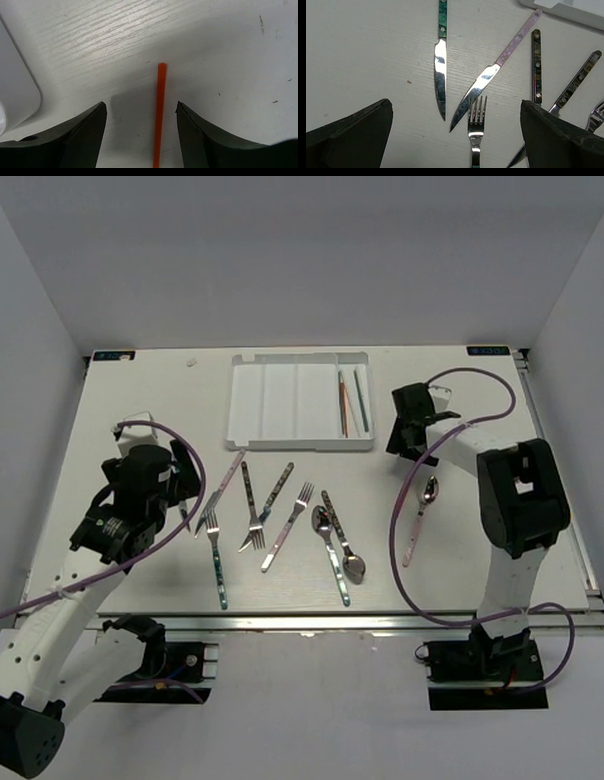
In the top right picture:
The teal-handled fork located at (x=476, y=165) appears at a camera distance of 12.7 inches.
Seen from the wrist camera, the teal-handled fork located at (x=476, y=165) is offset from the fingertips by 0.9 inches right.
